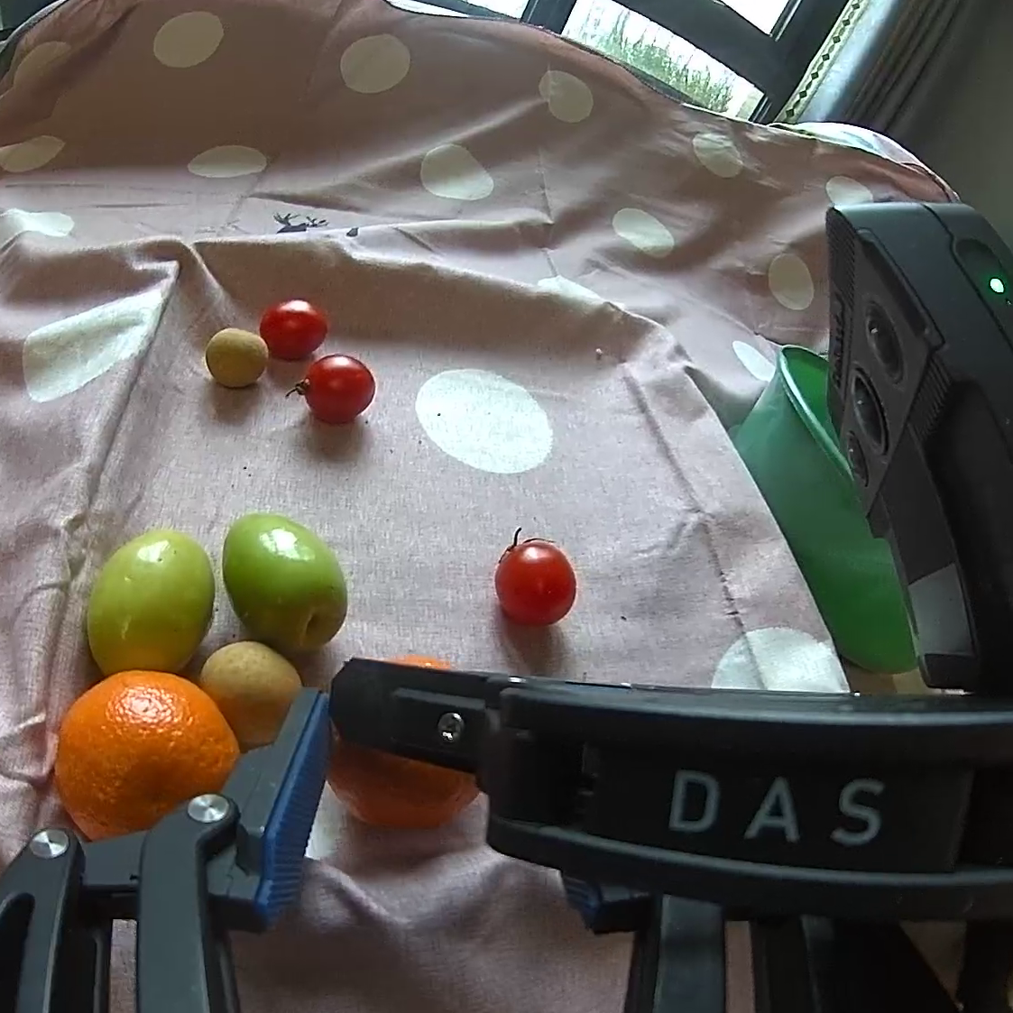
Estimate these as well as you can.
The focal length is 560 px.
> What gripper opening do I need for the green apple at (x=282, y=575)?
Approximately 3.2 centimetres.
> What's the distance from my viewpoint to the green apple at (x=282, y=575)?
It's about 14.4 centimetres away.
> i need the depth for the pink cloth at (x=568, y=266)
Close to 38.8 centimetres.
